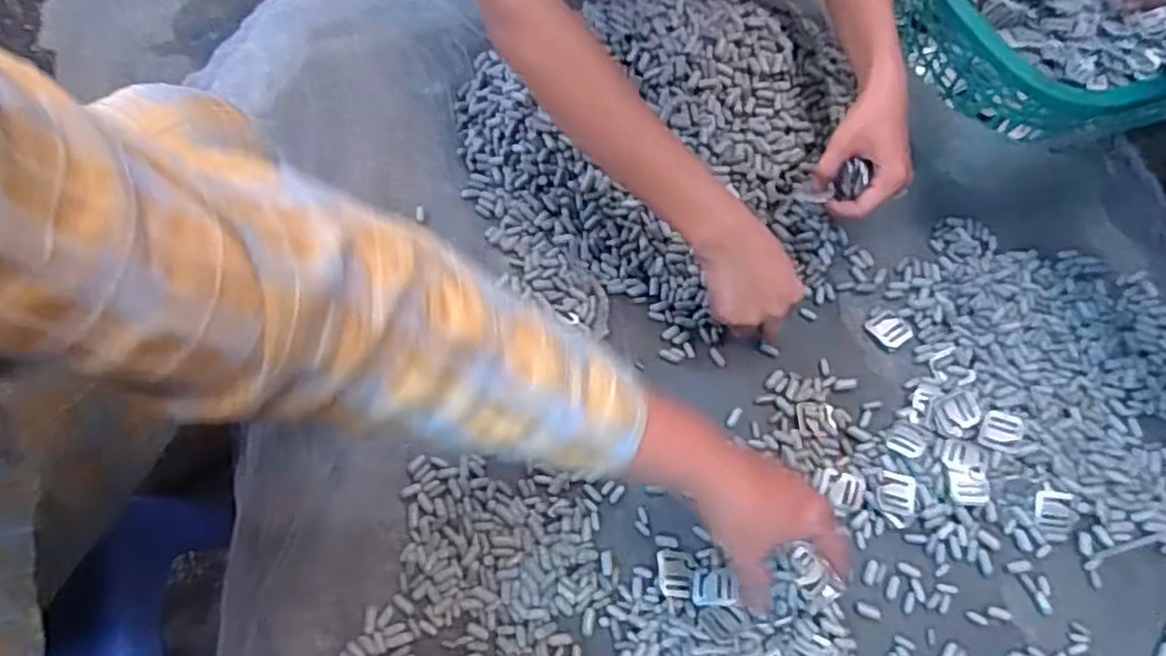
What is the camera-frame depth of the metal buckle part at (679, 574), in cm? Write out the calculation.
Edge pixels: (675, 550), (676, 598)
Real span parallel to the image plane ≈ 3.9 cm
Span in the image = √((676 − 675)² + (598 − 550)²) = 48 px
Focal length ≈ 700 px
Depth = focal length × real span ÷ span in the image = 700 × 3.9 ÷ 48 = 56.9 cm
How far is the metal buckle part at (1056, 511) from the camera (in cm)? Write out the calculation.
Edge pixels: (1049, 488), (1049, 541)
Real span parallel to the image plane ≈ 4.4 cm
Span in the image = 541 − 488 = 53 px
Depth = focal length × real span ÷ span in the image = 700 × 4.4 ÷ 53 = 58.1 cm
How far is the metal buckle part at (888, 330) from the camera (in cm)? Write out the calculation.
Edge pixels: (869, 319), (903, 344)
Real span parallel to the image plane ≈ 3.9 cm
Span in the image = √((903 − 869)² + (344 − 319)²) = 42 px
Depth = focal length × real span ÷ span in the image = 700 × 3.9 ÷ 42 = 65.0 cm
